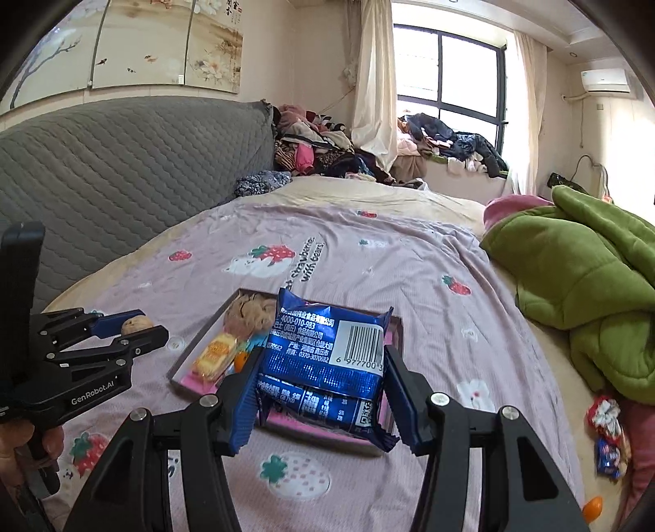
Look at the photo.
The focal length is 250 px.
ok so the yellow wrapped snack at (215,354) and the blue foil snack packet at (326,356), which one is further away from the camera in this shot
The yellow wrapped snack is more distant.
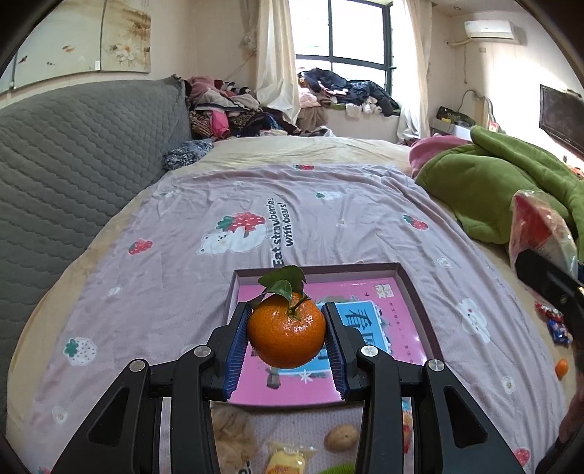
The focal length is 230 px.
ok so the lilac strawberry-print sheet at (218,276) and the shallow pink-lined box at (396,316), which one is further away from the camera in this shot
The lilac strawberry-print sheet is more distant.
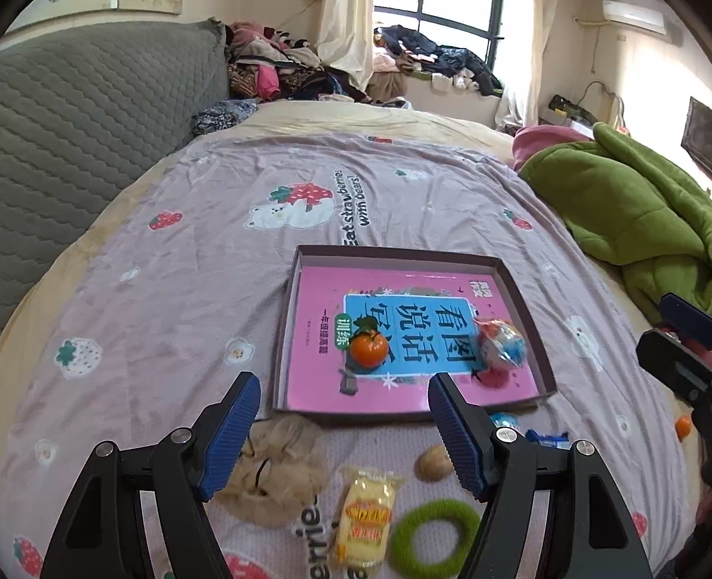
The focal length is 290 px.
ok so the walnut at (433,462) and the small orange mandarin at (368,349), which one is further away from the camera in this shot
The small orange mandarin is more distant.
